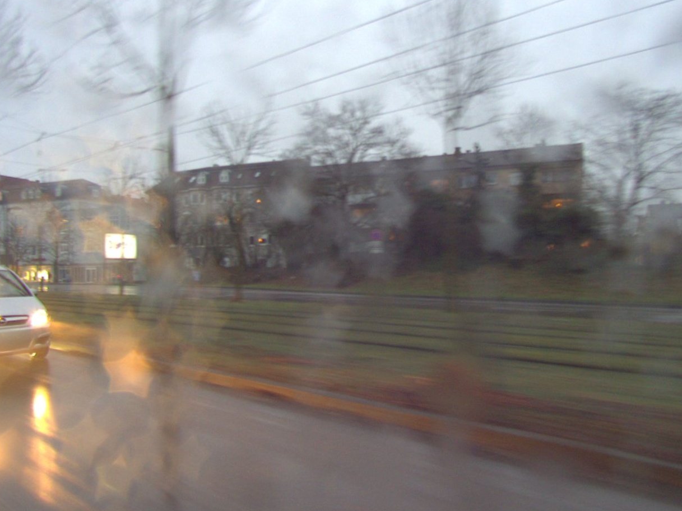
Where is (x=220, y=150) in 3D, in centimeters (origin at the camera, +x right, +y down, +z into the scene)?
(-523, -445, 2462)

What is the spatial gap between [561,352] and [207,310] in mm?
13604

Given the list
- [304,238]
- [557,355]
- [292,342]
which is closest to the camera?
[557,355]

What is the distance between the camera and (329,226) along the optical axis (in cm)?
4593

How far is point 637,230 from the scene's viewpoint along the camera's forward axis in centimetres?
2578

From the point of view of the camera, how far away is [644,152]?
1408 inches

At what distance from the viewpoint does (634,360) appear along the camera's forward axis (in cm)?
782

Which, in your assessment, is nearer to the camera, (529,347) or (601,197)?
(529,347)

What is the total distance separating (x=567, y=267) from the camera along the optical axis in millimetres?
26165

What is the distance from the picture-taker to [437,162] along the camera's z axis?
227 feet

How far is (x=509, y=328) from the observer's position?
12.5m

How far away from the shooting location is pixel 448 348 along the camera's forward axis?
937 cm

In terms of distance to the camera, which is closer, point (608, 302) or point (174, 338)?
point (174, 338)

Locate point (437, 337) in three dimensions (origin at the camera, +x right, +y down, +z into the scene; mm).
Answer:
(1901, 1575, 10899)

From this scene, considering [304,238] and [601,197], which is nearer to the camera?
[601,197]

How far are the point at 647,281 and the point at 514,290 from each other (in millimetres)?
5815

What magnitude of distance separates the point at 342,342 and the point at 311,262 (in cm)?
3233

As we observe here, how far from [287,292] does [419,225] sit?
30.8 feet

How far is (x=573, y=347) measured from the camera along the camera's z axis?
9241 millimetres

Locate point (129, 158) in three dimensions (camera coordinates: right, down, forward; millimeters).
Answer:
(-11797, -5244, 31651)

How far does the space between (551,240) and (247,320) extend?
19.6 m

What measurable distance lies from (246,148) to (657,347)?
61.0ft

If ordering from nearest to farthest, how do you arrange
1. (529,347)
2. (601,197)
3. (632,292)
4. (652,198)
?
(529,347), (632,292), (601,197), (652,198)
